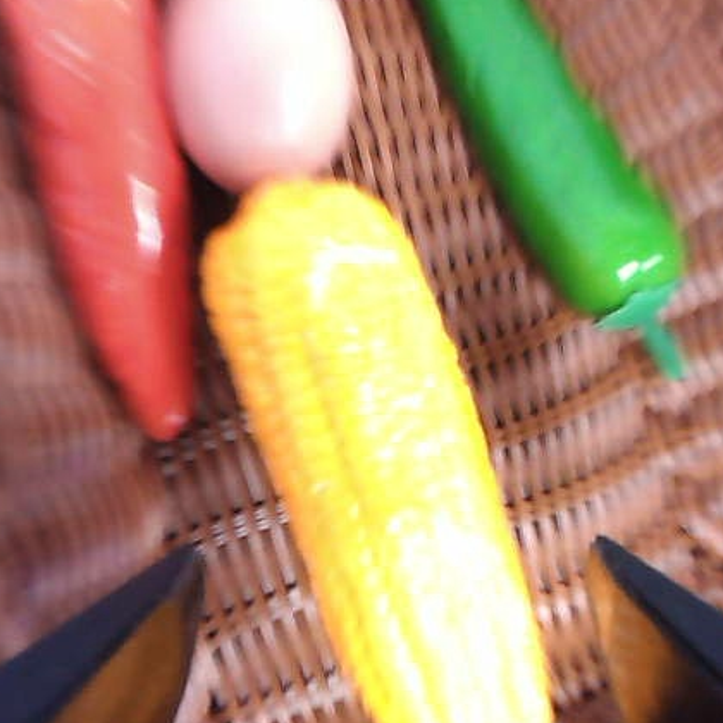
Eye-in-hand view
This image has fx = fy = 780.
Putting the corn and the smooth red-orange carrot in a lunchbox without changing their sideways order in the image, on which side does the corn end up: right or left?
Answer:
right
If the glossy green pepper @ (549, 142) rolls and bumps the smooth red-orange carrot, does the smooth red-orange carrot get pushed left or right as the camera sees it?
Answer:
left
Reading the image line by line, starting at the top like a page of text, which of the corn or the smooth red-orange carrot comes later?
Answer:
the corn
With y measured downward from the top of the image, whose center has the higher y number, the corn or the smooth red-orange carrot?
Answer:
the corn
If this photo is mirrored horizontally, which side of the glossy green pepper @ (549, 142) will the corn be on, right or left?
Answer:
right
